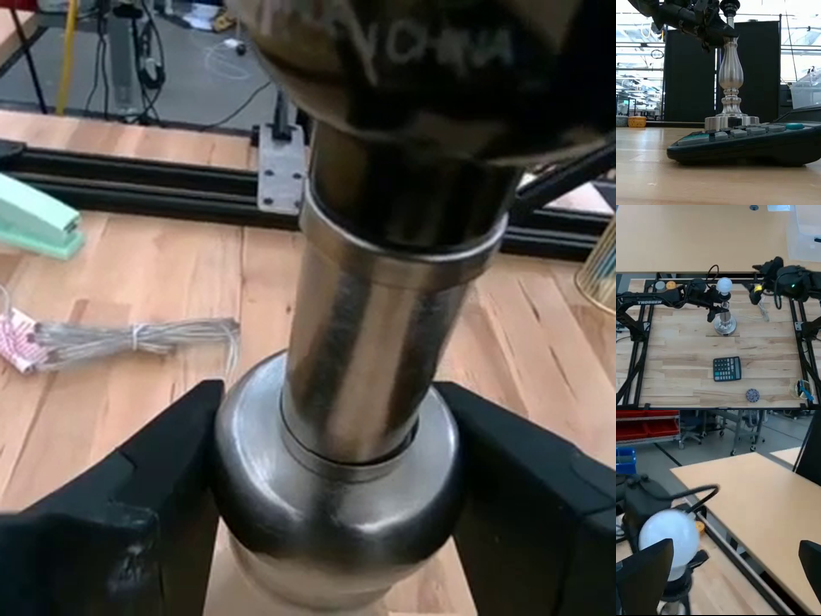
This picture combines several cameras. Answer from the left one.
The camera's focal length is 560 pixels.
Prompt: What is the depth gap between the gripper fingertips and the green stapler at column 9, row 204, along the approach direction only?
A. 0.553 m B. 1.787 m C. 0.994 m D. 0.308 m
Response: D

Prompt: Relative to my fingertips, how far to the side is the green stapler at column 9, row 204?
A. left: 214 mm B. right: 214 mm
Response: A

